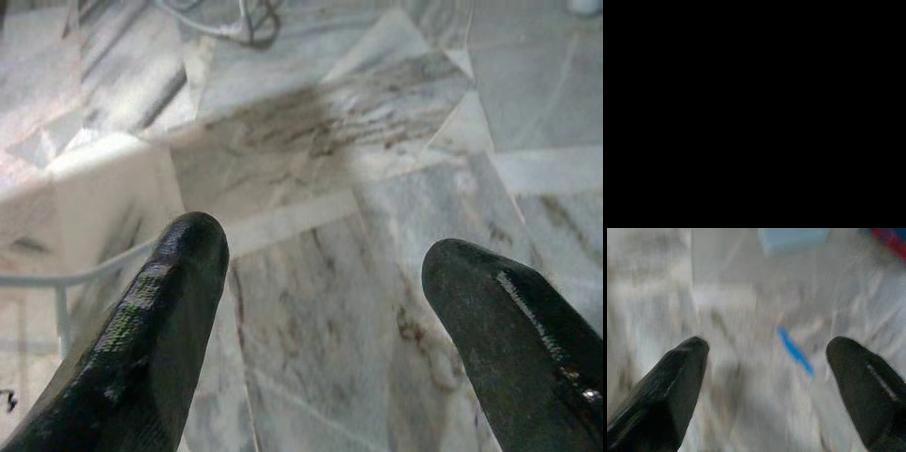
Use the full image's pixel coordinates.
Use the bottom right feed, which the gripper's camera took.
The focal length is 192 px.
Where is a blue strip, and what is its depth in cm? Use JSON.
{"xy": [794, 351], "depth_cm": 77.2}
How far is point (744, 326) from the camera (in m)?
0.780
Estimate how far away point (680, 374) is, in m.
0.064
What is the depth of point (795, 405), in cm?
70.6
